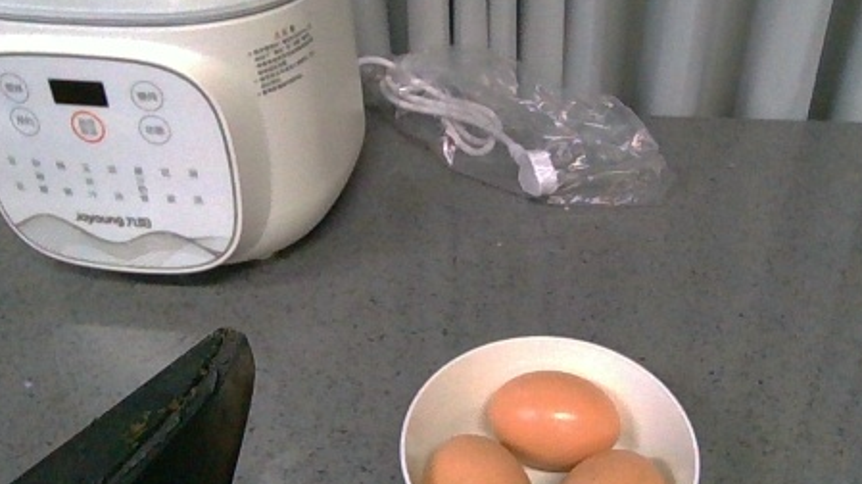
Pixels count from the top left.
Distance and direction, both horizontal and vertical, from the gripper's aim to the tan-brown egg @ [551, 417], in cm? A rough figure will do. Answer: right: 2 cm, then down: 18 cm
Figure out whether the round white bowl @ [450, 404] lies left or right of the hand. Answer: left
fingertips to the round white bowl @ [450, 404], forward component along the gripper's pointing direction only, in cm? A rough figure will do. Answer: approximately 17 cm
Say the depth of the tan-brown egg @ [551, 417]. I need it in cm. A rough figure will do. Answer: approximately 32 cm
To have my jaws aim straight at the round white bowl @ [450, 404], which way in my camera view: up or down? Answer: down
